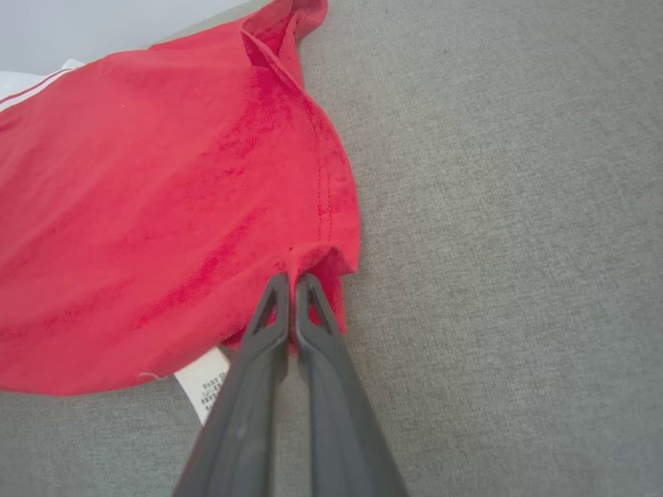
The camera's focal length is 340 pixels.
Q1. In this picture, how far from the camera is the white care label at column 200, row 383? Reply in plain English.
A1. It's about 136 millimeters away.

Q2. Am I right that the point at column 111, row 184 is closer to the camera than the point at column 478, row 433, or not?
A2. No

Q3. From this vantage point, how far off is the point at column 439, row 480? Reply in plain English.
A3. That's 120 millimeters.

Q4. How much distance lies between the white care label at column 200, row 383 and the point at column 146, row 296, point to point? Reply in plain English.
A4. About 58 millimeters, straight-line.

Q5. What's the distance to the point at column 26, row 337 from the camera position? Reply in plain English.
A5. That's 168 millimeters.

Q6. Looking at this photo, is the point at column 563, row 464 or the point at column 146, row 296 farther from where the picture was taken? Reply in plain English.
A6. The point at column 146, row 296 is more distant.

